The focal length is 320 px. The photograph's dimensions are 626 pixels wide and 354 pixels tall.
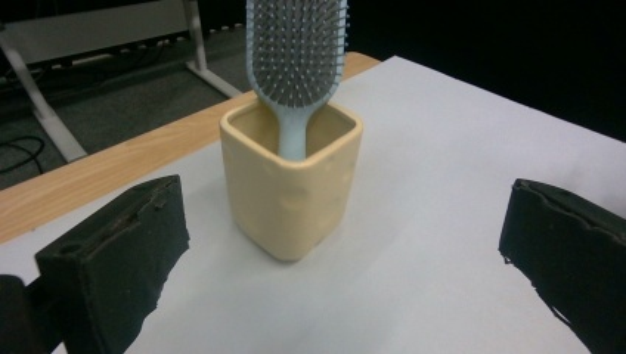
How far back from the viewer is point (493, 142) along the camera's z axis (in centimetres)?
43.1

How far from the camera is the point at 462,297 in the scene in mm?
262

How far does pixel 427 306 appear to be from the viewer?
25.4 centimetres

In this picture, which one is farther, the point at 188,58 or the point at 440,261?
the point at 188,58

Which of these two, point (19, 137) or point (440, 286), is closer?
point (440, 286)

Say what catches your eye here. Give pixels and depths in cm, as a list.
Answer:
- holder (291,189): 20.4 cm
- brush (296,56): 21.8 cm

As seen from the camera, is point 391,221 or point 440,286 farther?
point 391,221

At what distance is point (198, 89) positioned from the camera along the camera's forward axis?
1.721 metres

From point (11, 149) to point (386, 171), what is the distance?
1593 mm

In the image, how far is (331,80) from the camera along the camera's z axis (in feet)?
0.749

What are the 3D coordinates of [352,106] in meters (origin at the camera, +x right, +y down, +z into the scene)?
(0.056, -0.102, 0.466)

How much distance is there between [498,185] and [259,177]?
11.58 inches

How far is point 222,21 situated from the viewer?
2.231 meters

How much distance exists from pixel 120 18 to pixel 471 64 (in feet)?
4.762

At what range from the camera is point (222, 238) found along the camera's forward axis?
284 millimetres

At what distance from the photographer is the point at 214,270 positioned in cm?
26.1

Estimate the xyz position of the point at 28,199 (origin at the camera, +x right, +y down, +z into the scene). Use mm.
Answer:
(-287, 23, 320)

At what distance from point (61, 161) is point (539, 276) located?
5.182 feet
